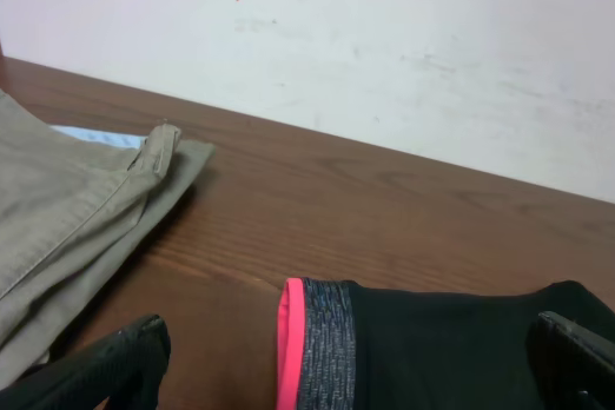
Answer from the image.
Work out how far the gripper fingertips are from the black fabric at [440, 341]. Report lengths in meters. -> Approx. 0.238 m
